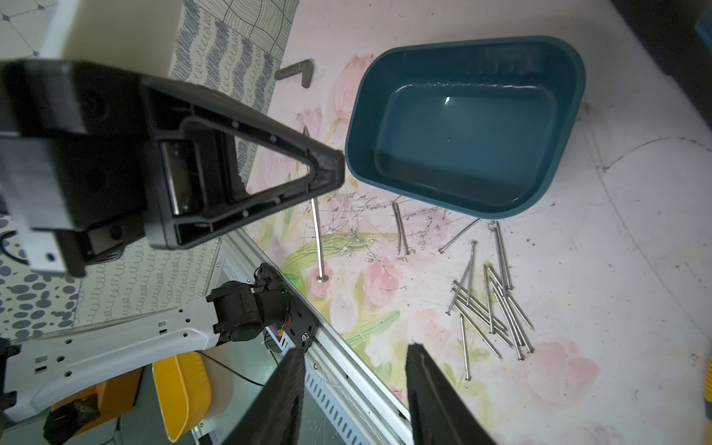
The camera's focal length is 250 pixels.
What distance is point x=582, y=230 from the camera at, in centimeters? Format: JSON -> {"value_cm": 25.4}
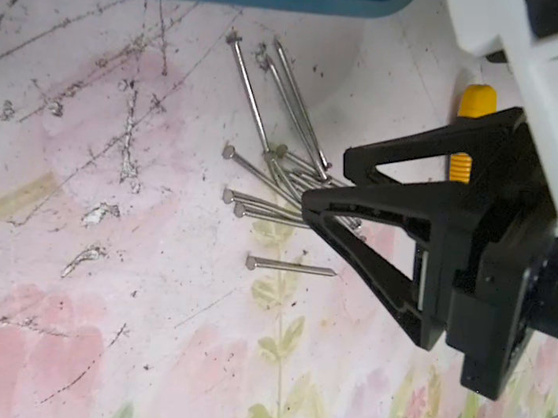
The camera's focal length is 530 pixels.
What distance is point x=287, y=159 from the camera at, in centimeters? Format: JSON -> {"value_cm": 29.2}
